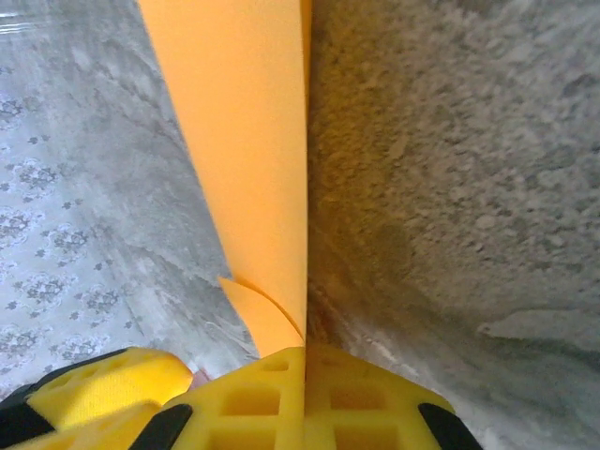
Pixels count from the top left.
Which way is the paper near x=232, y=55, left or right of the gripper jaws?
left

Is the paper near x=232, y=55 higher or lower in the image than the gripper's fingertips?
Higher.

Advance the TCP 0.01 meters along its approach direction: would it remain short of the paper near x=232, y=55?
Yes.

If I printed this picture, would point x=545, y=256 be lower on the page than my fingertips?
No.

